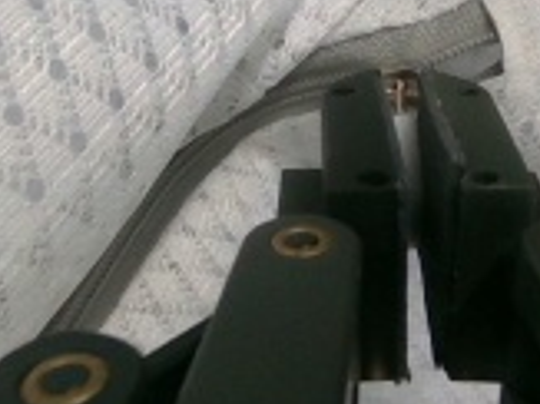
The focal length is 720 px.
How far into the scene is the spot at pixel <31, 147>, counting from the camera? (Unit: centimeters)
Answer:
approximately 11.6 cm
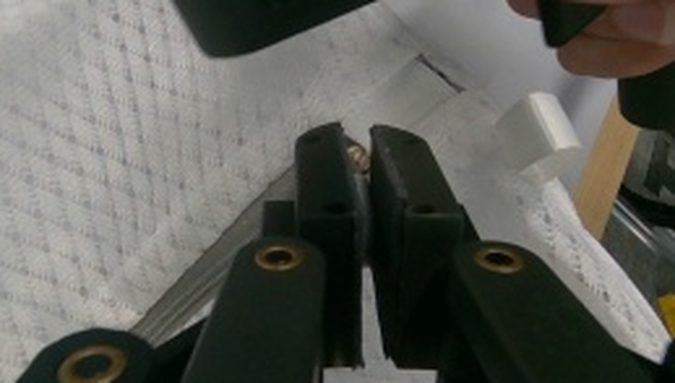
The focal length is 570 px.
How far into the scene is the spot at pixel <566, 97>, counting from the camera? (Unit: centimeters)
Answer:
approximately 25.8 cm
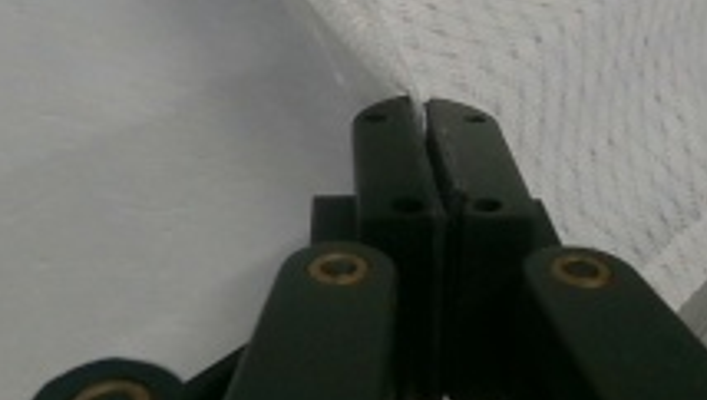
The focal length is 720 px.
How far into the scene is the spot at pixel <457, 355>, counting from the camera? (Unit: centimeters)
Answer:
approximately 8.6 cm
